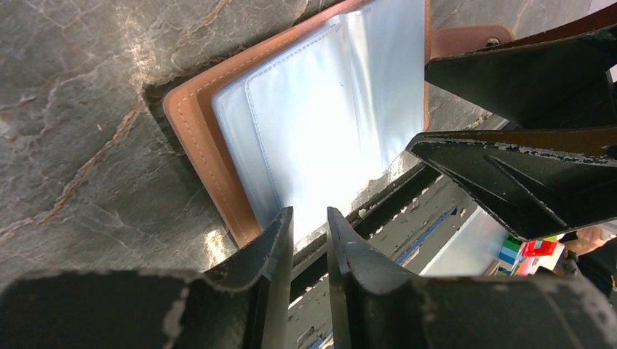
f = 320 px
Query: How much extra distance from the camera does pixel (313, 243) have compared with pixel (562, 195), in inches? Leave out the unit.
Result: 2.2
Query: distance from camera to pixel (36, 189), in inches? Leave out the unit.
Result: 3.4
Query: Which is nearest the camera out of pixel (546, 18) and pixel (230, 261)?
Result: pixel (230, 261)
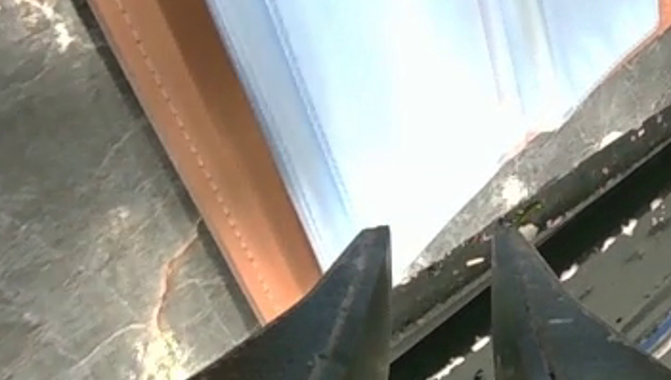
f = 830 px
Query: How much extra distance from the camera does pixel (620, 195) have compared with pixel (257, 241), in inches? Leave out the unit.
Result: 4.4
Query: distance from camera to pixel (86, 329), in inches? Leave out the unit.
Result: 6.3
Query: Which is nearest the camera out of pixel (507, 184) and pixel (324, 130)?
Result: pixel (324, 130)
